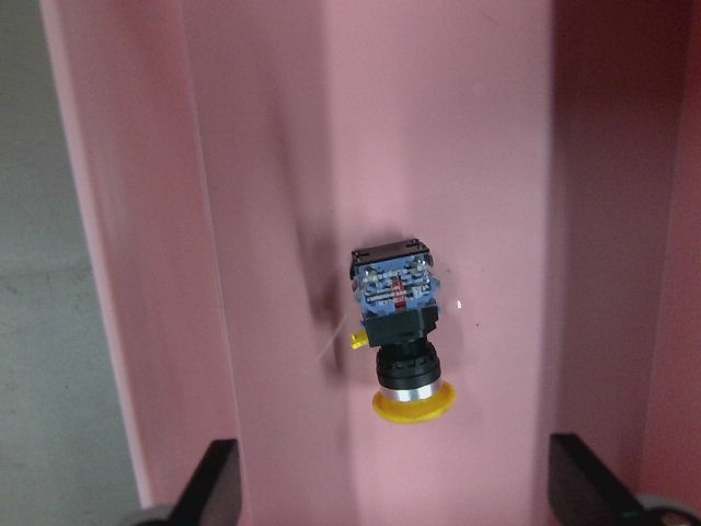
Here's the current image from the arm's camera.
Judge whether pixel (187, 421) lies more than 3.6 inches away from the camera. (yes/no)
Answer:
Yes.
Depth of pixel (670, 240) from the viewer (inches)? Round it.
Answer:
Roughly 10 inches.
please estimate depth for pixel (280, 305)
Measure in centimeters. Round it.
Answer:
Looks like 24 centimeters.
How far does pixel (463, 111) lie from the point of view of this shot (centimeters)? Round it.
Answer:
Roughly 23 centimeters.
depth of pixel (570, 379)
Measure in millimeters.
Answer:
Maybe 265 millimeters.
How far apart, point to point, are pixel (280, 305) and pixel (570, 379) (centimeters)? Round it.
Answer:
Approximately 15 centimeters.
